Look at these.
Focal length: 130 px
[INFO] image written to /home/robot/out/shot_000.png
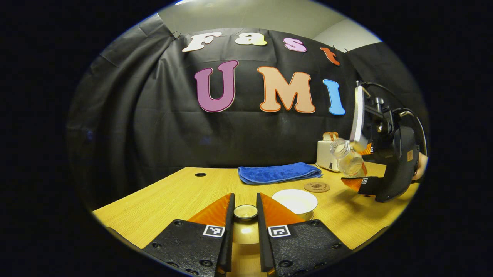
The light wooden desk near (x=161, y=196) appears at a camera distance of 25.7 cm.
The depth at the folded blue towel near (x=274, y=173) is 44.5 cm.
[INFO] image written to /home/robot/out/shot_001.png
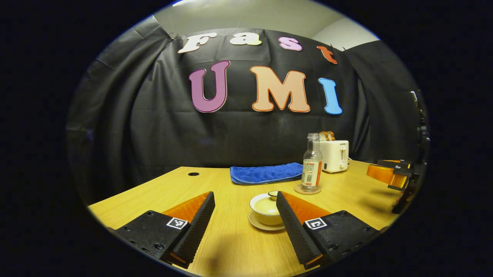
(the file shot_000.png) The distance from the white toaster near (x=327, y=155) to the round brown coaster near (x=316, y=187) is 28.8 cm.
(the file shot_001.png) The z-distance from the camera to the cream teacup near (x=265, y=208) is 16.5 cm.
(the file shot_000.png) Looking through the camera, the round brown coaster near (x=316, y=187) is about 31.4 cm away.
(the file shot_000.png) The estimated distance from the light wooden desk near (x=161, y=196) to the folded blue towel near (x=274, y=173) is 39.5 cm.
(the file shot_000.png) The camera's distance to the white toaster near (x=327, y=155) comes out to 51.8 cm.
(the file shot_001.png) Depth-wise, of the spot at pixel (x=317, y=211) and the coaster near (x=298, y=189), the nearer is the spot at pixel (x=317, y=211).
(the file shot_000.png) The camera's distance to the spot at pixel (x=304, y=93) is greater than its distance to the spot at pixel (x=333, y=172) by 16.3 cm.
